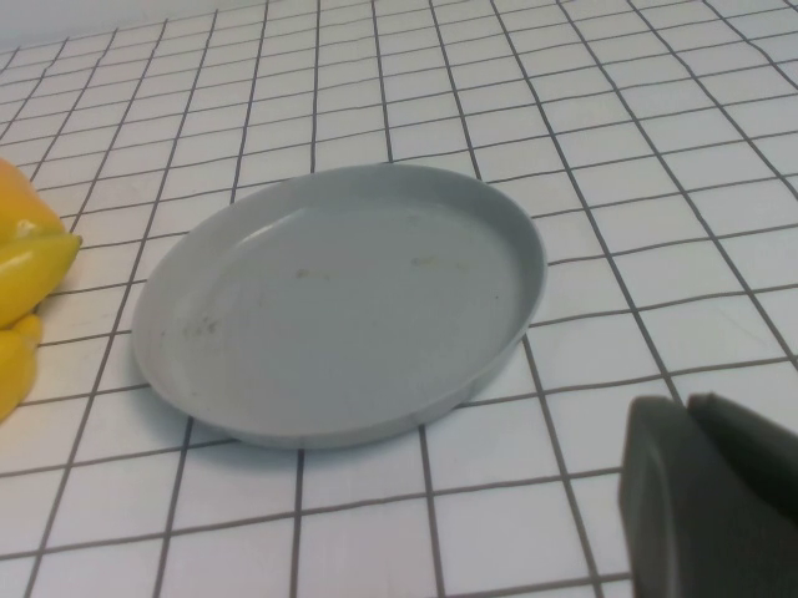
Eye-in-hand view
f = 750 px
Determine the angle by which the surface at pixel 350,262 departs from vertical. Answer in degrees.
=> 89
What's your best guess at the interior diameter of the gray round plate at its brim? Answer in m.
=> 0.183
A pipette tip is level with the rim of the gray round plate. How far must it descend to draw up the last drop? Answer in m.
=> 0.015
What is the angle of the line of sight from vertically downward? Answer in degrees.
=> 50
